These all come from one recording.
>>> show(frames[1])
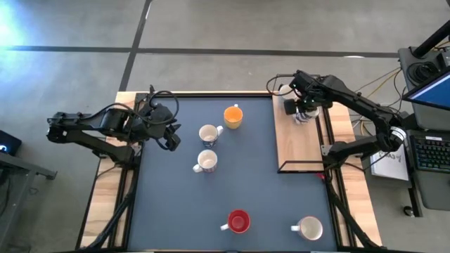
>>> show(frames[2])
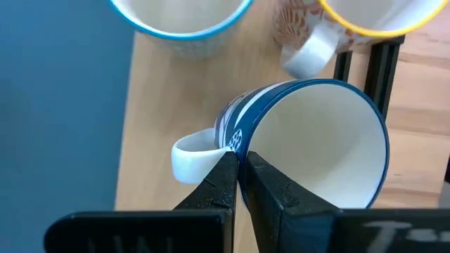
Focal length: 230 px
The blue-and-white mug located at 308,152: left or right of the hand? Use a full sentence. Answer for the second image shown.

Horizontally, the blue-and-white mug located at 308,152 is offset from the gripper to the right.

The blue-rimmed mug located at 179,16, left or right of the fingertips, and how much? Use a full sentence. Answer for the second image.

The lateral shift required before the jaws line up with the blue-rimmed mug located at 179,16 is 0.053 meters to the left.

